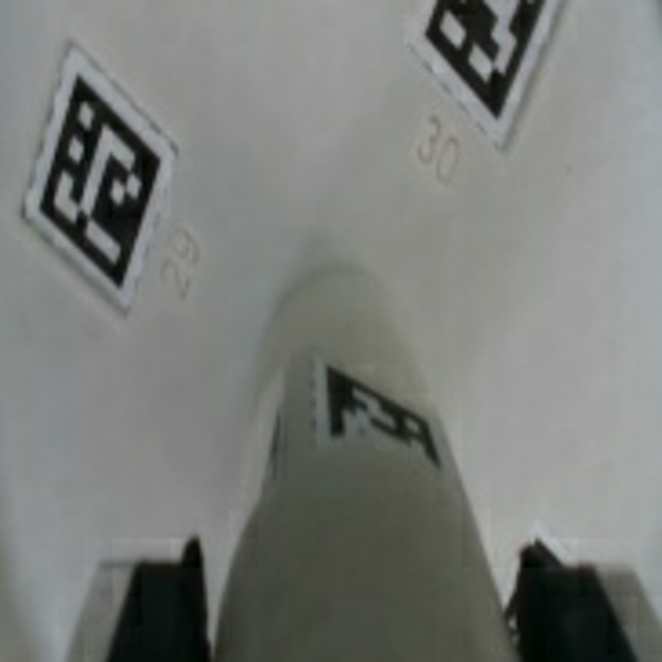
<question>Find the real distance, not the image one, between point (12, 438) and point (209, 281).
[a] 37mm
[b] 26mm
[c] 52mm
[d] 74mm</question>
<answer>[c]</answer>
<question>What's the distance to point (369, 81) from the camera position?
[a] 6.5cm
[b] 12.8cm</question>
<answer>[b]</answer>
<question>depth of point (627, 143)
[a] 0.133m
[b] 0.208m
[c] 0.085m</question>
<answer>[a]</answer>
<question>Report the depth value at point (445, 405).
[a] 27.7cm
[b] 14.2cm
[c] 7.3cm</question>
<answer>[b]</answer>
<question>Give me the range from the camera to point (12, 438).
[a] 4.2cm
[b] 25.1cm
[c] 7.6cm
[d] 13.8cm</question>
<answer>[d]</answer>
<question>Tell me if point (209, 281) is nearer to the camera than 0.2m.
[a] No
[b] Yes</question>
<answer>[b]</answer>
